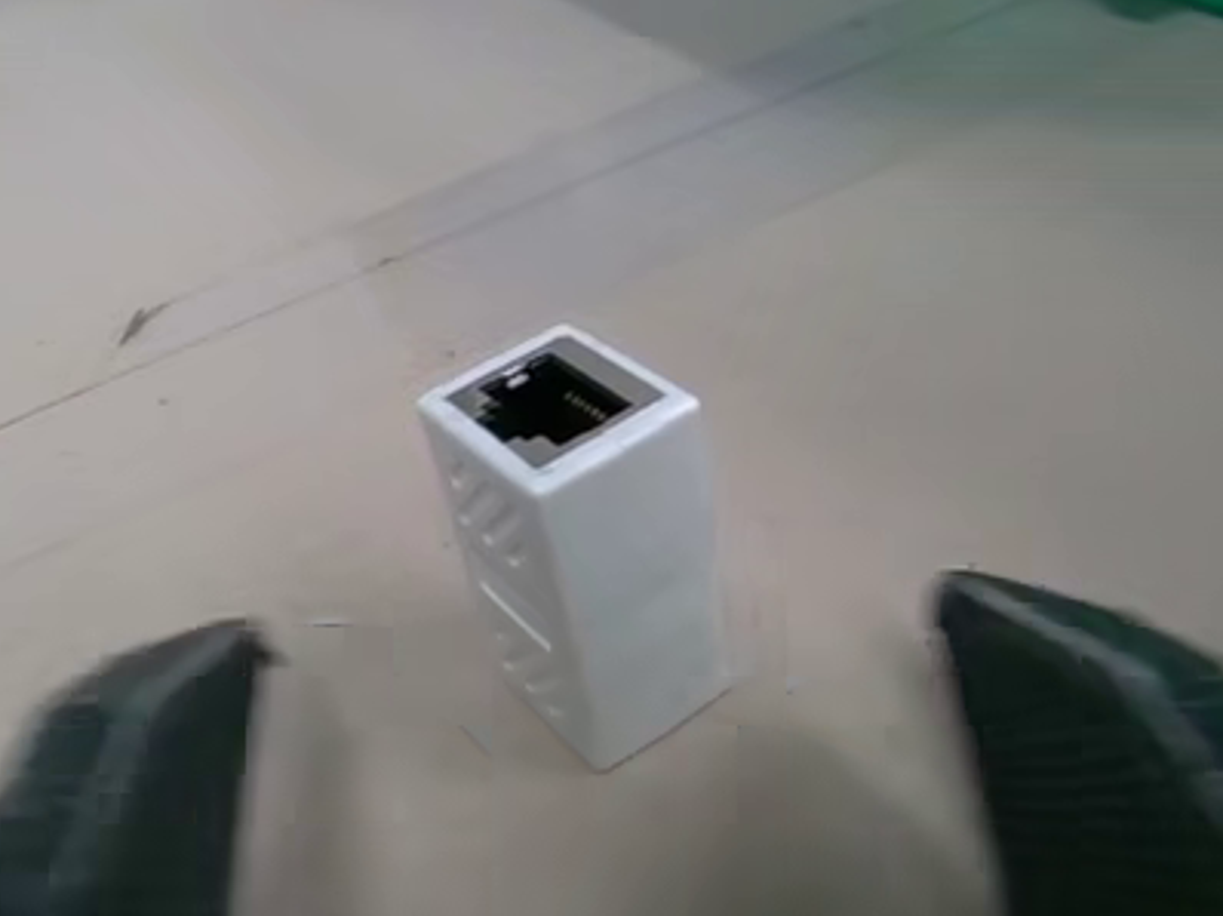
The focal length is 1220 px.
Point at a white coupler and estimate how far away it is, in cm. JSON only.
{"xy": [570, 533], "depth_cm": 9.4}
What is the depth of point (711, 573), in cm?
10.4
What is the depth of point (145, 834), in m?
0.08
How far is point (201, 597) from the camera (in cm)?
13.5
